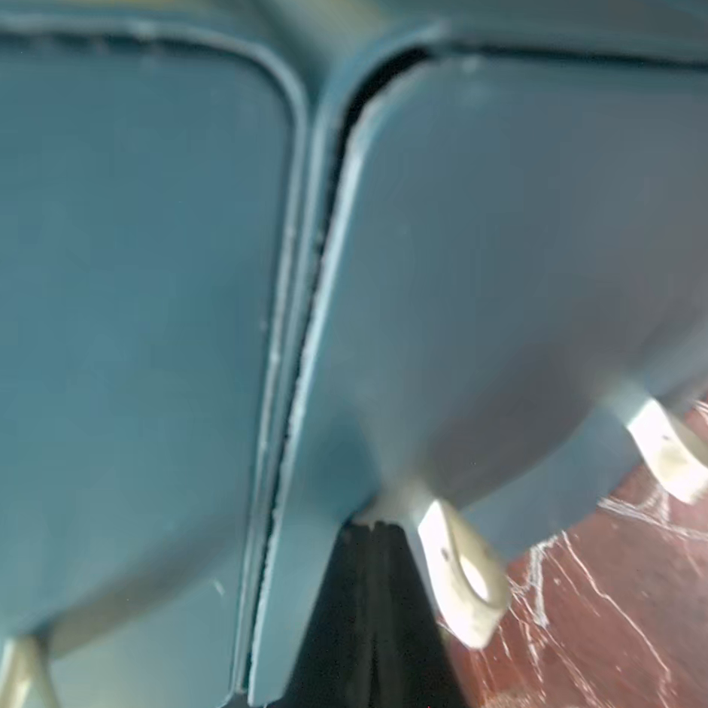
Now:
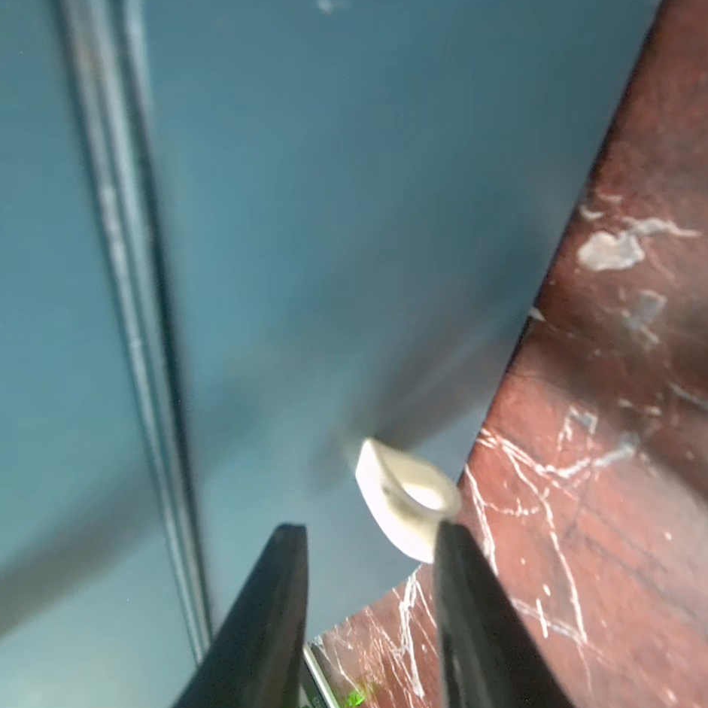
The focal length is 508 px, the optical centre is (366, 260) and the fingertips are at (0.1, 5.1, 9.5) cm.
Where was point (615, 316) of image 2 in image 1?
out of view
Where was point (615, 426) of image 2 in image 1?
out of view
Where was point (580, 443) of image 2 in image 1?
out of view
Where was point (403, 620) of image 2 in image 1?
[534, 560]
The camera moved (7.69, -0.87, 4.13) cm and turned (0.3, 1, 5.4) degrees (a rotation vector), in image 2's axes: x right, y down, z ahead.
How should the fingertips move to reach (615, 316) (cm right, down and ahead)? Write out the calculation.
Same point in image 1: out of view, so can't triangulate
Depth ≈ 9.5 cm
Right of the camera = (x − centre x) × depth / focal length = (615 − 366) × 9.5 / 508 = 4.7 cm
Down from the camera = (y − centre y) × depth / focal length = (316 − 260) × 9.5 / 508 = 1.0 cm
Offset = (right, down, depth) − fingertips = (4.7, 1.0, 9.5) − (0.1, 5.1, 9.5) = (4.6, -4.1, 0.0) cm
If I closed now, would that point be between the fingertips? no
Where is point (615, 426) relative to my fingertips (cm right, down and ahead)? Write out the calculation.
Same point in image 1: out of view, so can't triangulate
Depth ≈ 9.9 cm
Right of the camera ≈ 4.9 cm
Down from the camera ≈ 3.0 cm
Offset = (right, down, depth) − fingertips = (4.9, 3.0, 9.9) − (0.1, 5.1, 9.5) = (4.8, -2.1, 0.4) cm
If I closed now, would that point be between the fingertips? maybe
